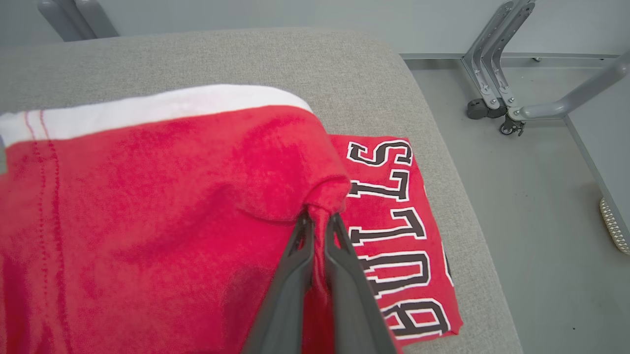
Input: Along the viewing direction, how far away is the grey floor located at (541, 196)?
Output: 66.1 centimetres or so.
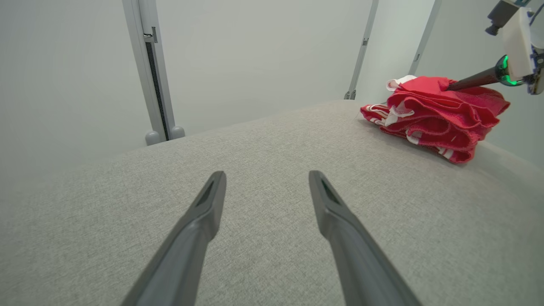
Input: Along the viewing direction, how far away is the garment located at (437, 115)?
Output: 30.3 centimetres or so.
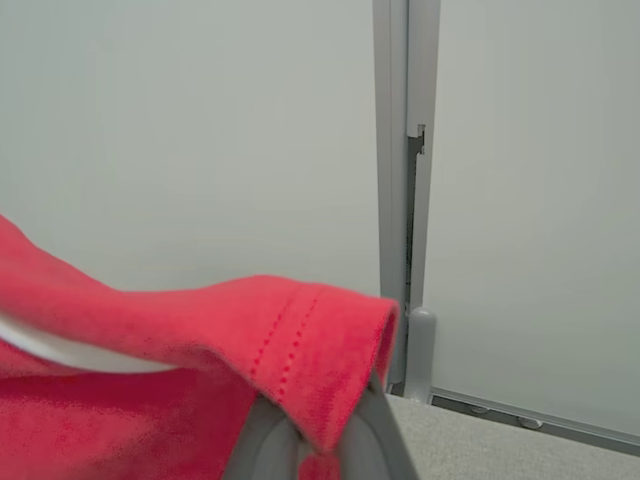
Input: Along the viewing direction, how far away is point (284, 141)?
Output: 62.3 centimetres or so.
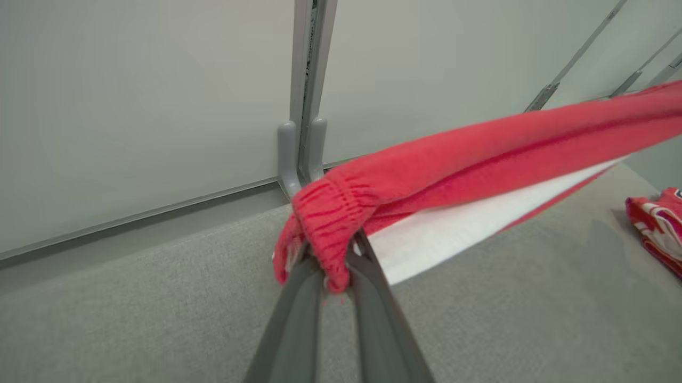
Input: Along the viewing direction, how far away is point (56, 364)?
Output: 17.0 centimetres or so.
